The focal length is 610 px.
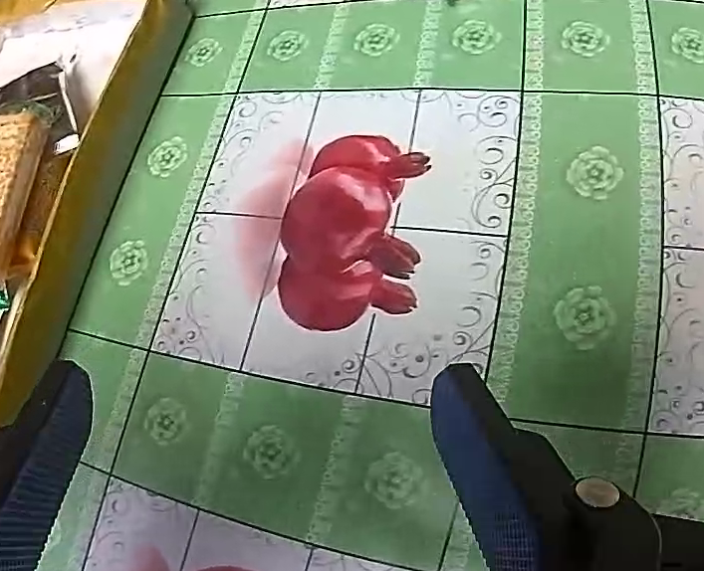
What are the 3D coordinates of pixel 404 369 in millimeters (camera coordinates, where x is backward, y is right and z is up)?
(-219, 19, -30)

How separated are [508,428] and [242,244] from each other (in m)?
0.180

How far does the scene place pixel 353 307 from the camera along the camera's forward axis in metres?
0.233

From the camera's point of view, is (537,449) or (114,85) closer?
(537,449)

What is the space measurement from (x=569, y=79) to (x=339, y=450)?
17.5cm

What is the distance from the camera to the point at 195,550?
216mm

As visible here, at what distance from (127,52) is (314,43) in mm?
93

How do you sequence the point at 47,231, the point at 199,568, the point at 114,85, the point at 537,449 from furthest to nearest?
1. the point at 114,85
2. the point at 47,231
3. the point at 199,568
4. the point at 537,449

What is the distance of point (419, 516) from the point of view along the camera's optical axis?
200 mm

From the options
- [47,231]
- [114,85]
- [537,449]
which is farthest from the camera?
[114,85]

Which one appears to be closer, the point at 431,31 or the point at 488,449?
the point at 488,449

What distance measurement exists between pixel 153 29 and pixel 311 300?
169 mm

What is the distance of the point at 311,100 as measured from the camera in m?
0.273

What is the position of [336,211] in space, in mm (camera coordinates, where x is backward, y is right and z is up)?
(-250, -6, 30)

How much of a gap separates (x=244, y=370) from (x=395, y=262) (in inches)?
2.84

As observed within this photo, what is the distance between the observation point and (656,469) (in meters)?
0.182

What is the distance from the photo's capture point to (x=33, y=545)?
7.7 centimetres

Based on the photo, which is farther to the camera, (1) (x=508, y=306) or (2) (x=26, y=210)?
(2) (x=26, y=210)

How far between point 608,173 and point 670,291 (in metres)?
0.052

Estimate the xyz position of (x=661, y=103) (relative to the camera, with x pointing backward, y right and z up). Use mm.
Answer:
(-222, 130, 69)

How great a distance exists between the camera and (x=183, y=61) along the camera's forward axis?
0.309 m

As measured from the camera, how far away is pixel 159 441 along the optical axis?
236mm

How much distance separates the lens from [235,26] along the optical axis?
30.6 cm
